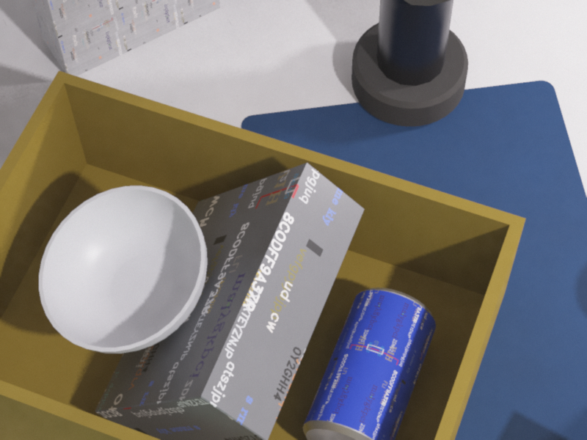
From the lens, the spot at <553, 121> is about 1.127 m away.
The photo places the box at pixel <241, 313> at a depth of 0.870 m.
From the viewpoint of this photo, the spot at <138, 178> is 1.095 m away.
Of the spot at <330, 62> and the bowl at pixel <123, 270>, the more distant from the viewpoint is the spot at <330, 62>.
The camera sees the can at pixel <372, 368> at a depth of 0.937 m.
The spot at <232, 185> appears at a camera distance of 1.044 m.
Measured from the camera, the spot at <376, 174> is 0.960 m away.
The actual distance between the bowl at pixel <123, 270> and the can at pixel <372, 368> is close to 0.201 m.
